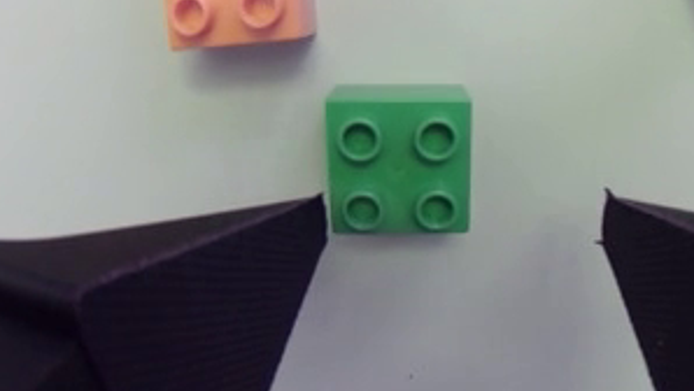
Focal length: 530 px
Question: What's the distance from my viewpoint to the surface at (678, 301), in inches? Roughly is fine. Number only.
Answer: 3

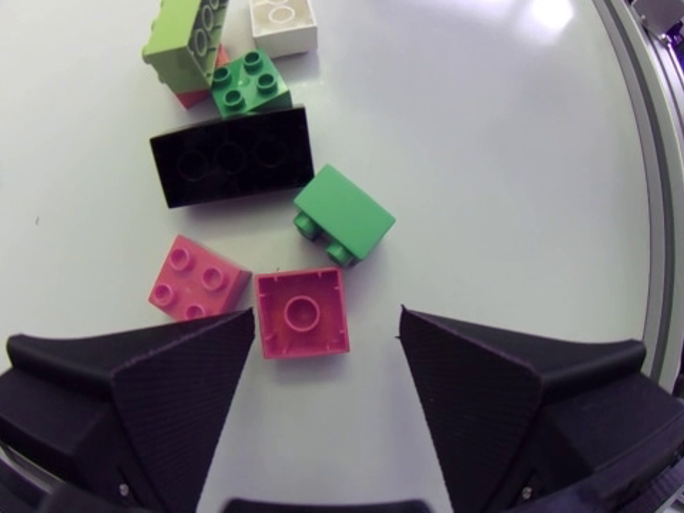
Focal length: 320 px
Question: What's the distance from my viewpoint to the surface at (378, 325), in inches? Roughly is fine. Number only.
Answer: 5

